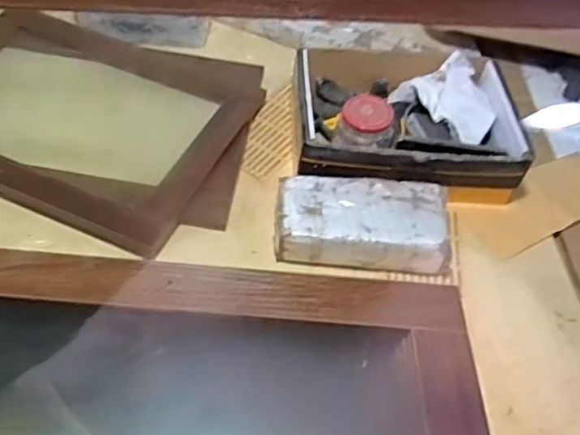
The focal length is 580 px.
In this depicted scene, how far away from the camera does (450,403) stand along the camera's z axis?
1.370ft

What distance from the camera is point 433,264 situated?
72.4 centimetres

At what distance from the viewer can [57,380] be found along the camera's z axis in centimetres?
59.0

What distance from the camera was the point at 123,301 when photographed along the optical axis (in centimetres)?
44.7

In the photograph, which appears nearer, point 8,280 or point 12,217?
point 8,280

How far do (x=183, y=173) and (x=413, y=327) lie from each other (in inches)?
16.67

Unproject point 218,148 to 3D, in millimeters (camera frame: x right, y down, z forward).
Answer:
(-102, -98, 828)

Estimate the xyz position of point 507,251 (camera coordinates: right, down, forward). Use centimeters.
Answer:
(29.0, 4.5, 79.8)

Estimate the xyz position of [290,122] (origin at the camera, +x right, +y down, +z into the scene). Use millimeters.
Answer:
(1, -147, 914)

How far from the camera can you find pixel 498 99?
0.868m

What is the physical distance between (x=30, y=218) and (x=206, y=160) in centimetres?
24.3

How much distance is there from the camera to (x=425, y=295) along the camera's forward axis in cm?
48.0

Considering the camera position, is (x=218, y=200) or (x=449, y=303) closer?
(x=449, y=303)

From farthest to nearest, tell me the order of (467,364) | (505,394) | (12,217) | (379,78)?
(379,78), (12,217), (505,394), (467,364)

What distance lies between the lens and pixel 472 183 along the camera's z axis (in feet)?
2.592

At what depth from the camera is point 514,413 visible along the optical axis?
0.632 meters

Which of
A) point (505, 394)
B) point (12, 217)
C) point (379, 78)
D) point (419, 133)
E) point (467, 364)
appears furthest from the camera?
point (379, 78)

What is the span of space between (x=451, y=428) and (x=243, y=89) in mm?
664

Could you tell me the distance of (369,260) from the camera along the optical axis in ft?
2.363

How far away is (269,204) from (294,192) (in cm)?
7.0

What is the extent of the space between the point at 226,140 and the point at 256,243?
0.606 feet

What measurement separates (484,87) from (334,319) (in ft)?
1.887

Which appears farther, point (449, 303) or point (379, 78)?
point (379, 78)
